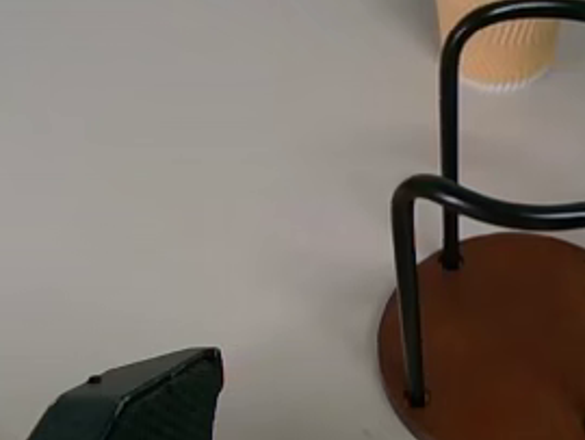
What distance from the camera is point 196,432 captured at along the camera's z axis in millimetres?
95

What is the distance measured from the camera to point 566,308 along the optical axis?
0.31 metres

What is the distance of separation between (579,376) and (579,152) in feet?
0.40

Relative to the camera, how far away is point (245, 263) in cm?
36.0

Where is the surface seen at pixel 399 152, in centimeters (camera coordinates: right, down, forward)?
(4.9, -3.0, 38.9)

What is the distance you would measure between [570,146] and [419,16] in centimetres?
11.9

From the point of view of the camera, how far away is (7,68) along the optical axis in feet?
1.57

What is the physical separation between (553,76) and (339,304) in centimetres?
16.6

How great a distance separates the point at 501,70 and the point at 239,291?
167mm

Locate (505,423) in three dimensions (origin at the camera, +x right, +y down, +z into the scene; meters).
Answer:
(0.073, 0.070, 0.283)

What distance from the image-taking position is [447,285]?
0.33 metres

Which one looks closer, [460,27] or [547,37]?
[460,27]

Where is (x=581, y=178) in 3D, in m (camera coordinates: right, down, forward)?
(0.126, -0.018, 0.365)

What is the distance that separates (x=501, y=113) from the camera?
1.309 ft

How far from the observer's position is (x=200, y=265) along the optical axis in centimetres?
36.4

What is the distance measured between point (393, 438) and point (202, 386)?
0.702 ft

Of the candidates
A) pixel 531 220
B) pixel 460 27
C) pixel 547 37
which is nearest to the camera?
pixel 531 220

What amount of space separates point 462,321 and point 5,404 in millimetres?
176

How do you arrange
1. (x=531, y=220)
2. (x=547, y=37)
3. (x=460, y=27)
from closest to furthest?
(x=531, y=220) → (x=460, y=27) → (x=547, y=37)

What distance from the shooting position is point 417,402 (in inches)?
11.36

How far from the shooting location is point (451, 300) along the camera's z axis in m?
0.32
